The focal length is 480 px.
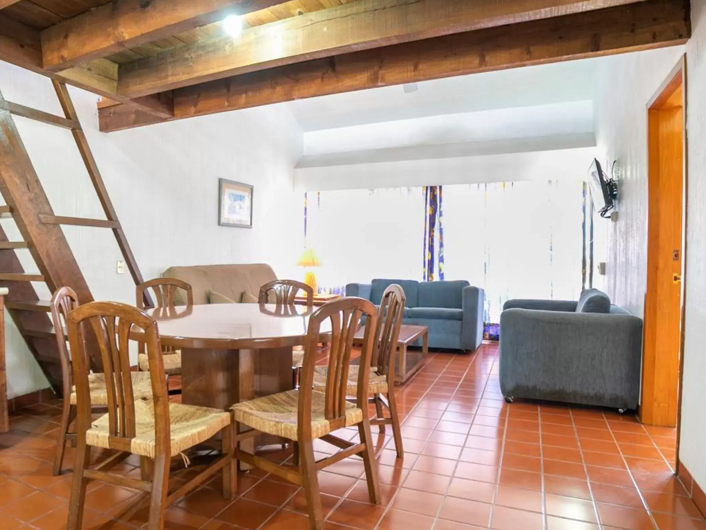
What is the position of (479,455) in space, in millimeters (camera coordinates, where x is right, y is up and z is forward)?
(687, -1050, 2721)

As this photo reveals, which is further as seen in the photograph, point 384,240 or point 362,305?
point 384,240

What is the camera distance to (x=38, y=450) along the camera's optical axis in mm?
2525

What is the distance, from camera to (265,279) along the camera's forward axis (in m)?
5.74

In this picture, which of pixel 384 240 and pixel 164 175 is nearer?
pixel 164 175

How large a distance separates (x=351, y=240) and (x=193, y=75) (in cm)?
445

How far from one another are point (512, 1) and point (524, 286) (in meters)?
4.77

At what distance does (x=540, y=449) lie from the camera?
285 centimetres

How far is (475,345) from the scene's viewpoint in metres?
5.69

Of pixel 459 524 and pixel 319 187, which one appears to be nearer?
pixel 459 524

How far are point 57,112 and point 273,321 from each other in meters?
2.54

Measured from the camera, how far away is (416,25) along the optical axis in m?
2.37

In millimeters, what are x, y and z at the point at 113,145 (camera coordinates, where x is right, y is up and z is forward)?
(-2065, 1029, 3941)

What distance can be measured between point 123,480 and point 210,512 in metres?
0.45

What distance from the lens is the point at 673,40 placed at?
8.16 ft

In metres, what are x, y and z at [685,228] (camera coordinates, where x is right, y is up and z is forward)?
(1.59, 0.18, 2.47)

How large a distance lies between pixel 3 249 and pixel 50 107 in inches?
45.3

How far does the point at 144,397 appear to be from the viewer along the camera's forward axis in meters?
2.11

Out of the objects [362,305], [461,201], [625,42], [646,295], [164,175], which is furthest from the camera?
[461,201]

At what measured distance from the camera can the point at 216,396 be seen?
7.50 ft

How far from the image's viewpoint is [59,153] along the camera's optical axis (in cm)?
344

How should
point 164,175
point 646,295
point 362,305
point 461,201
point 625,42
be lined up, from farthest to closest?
point 461,201 > point 164,175 > point 646,295 > point 625,42 > point 362,305

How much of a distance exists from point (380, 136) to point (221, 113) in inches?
105
